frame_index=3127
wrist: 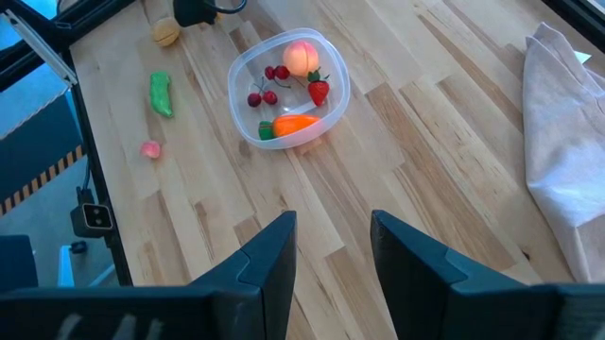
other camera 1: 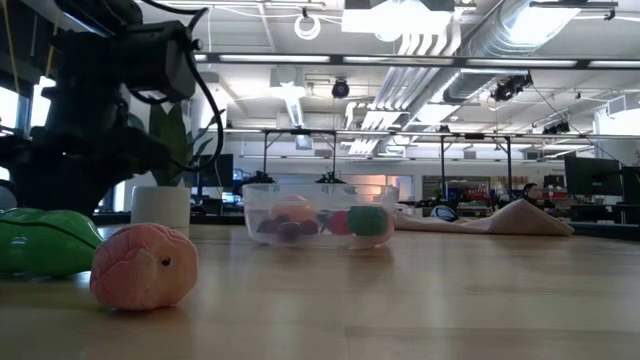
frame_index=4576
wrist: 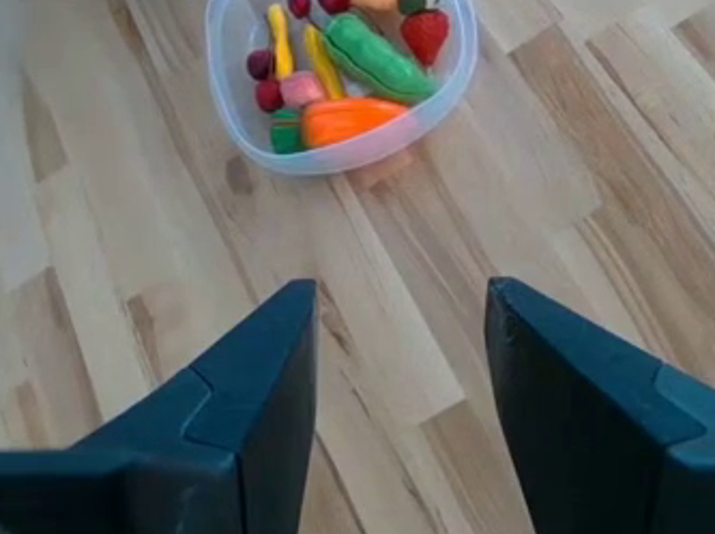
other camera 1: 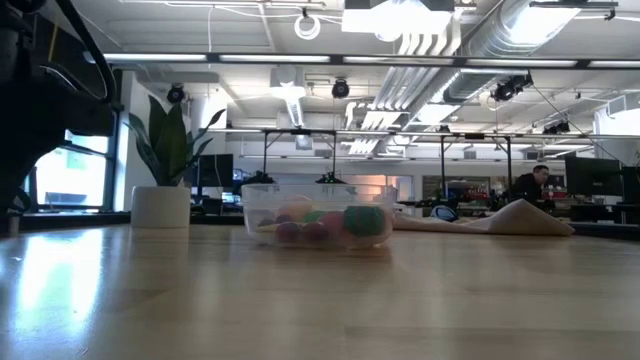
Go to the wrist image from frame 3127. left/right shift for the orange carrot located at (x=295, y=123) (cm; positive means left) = 3
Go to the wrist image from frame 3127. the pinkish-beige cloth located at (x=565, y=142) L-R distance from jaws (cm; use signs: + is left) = -30
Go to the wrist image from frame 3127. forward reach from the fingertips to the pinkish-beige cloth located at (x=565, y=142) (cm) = 26
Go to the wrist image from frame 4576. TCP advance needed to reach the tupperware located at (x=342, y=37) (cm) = 36
